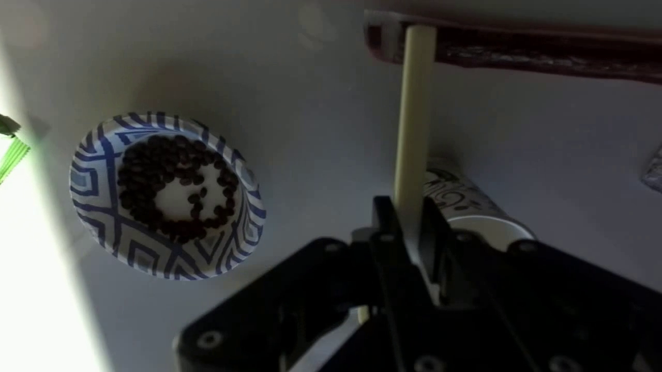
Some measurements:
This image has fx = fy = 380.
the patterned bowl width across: 0.143 m.
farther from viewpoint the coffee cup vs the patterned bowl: The patterned bowl.
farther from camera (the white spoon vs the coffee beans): The coffee beans.
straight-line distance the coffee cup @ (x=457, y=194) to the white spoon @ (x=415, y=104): 0.088 m.
